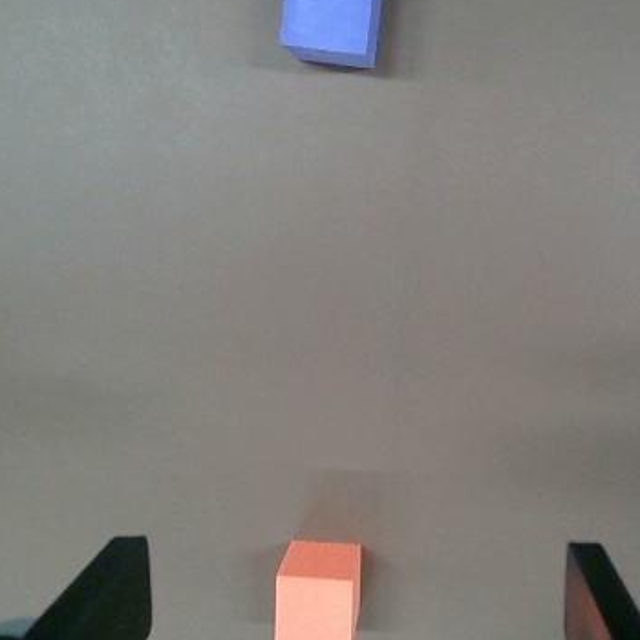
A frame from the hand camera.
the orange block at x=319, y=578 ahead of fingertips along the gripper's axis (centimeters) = 36
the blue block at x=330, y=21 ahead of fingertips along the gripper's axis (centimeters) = 34
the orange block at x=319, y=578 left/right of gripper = left
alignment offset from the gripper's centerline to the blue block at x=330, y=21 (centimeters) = left 4; up 21
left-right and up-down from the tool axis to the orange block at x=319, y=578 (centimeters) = left 6; down 20
